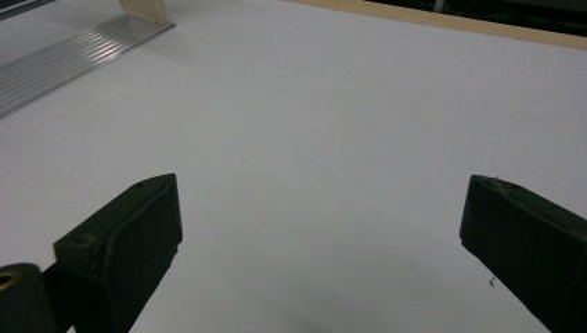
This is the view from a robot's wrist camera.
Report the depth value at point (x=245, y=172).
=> 8.2in
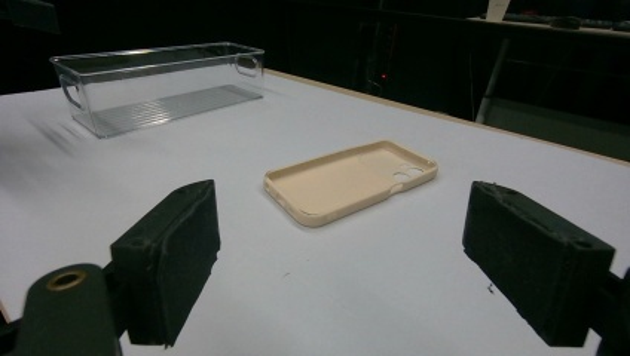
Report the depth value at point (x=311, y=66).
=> 67.8in
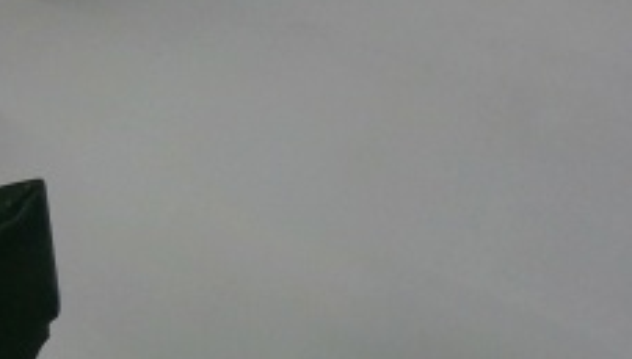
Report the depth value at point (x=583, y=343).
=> 7.4in
